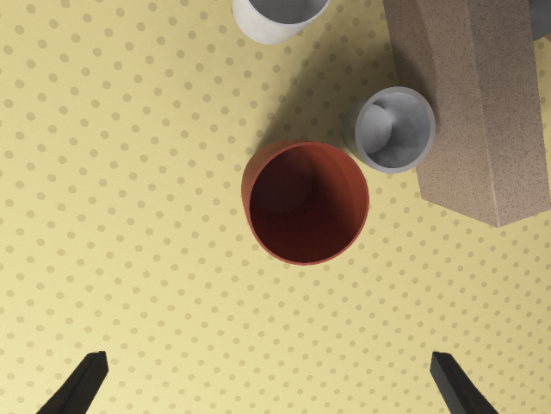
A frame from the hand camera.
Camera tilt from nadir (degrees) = 16
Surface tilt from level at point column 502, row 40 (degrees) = 0
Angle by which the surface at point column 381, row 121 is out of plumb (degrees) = 90
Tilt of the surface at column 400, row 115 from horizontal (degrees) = 80
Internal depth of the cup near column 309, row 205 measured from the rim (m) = 0.08
